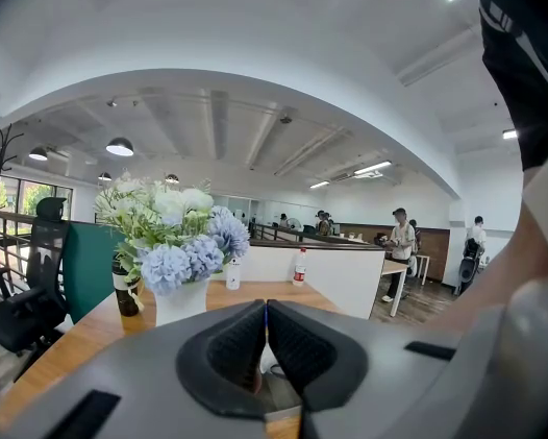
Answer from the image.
Can you tell me which is farther away, the spot at (199, 273) or the spot at (379, 261)?
=> The spot at (379, 261)
I'd like to know how much farther the spot at (148, 147) is than the spot at (355, 124) from where the camera is. In centimeters, please.
=> Approx. 255 centimetres
distance from camera to the spot at (176, 176), in centimeters?
=> Approx. 450 centimetres
Depth of the spot at (370, 146) from the viewer, in centimeters?
=> Approx. 337 centimetres
camera to the spot at (190, 285) distance pls
In centimeters, please.
=> Approx. 15 centimetres
Roughly how far is the spot at (355, 124) from the spot at (190, 285) in the actual scene, in centimeters?
=> Approx. 174 centimetres
